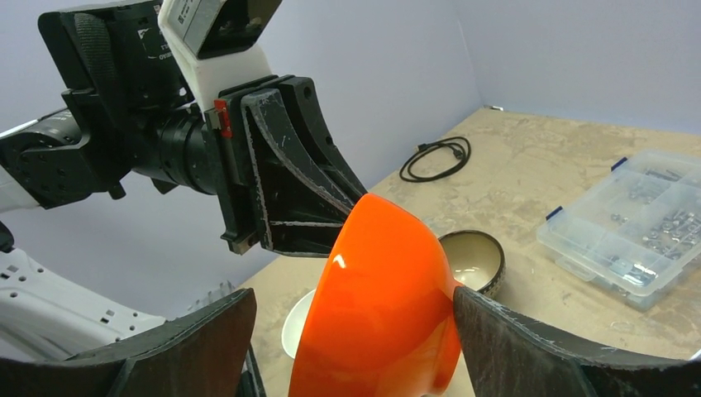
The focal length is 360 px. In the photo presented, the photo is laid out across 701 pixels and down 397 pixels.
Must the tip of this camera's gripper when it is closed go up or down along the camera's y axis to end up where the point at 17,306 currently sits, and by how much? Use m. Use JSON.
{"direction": "down", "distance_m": 0.071}

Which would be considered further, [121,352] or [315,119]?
[315,119]

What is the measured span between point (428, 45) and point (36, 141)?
73.2 centimetres

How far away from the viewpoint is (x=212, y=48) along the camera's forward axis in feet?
0.59

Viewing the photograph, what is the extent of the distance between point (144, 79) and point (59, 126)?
8.8 cm

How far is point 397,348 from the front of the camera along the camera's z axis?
130 mm

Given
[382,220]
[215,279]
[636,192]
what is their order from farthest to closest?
[215,279] → [636,192] → [382,220]

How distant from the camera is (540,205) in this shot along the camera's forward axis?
54.2cm

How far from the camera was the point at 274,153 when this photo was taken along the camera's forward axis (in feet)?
0.67

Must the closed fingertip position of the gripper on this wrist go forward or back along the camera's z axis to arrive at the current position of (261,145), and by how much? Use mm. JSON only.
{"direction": "forward", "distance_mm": 52}

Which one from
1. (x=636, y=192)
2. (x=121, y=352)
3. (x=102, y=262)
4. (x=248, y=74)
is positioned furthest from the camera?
(x=102, y=262)

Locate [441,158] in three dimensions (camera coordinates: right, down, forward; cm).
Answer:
(18.3, -9.7, 77.9)

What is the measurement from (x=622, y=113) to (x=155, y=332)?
2.420ft

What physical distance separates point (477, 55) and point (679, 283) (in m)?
0.61

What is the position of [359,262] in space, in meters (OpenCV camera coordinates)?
(0.001, 0.022, 0.133)

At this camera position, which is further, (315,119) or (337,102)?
(337,102)

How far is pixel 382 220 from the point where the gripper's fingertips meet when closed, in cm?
3.2

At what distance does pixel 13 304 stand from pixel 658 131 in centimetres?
87.0

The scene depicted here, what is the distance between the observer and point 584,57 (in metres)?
0.60

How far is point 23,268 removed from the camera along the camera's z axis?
386 mm

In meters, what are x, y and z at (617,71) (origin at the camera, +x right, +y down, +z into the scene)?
(0.418, -0.211, 0.568)

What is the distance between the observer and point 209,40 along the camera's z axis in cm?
17.0

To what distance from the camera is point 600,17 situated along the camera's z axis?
54.3 cm

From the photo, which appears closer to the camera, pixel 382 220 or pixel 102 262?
pixel 382 220

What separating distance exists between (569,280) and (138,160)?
46.2 cm

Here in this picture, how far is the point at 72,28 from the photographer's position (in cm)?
20.1

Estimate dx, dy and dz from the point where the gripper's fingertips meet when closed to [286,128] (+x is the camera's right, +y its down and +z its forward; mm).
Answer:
(-36, -77, 50)
